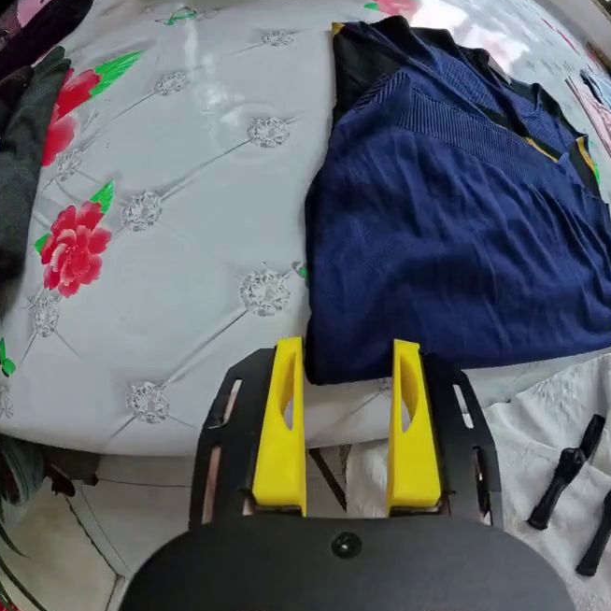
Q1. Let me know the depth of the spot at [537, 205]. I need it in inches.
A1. 9.7

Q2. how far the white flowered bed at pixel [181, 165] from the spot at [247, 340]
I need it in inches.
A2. 6.6

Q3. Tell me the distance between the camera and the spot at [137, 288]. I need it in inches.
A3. 7.8

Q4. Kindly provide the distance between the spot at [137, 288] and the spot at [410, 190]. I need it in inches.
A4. 9.8

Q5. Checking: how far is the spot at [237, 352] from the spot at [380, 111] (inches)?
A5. 10.5

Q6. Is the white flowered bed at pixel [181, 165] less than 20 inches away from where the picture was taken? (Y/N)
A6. Y

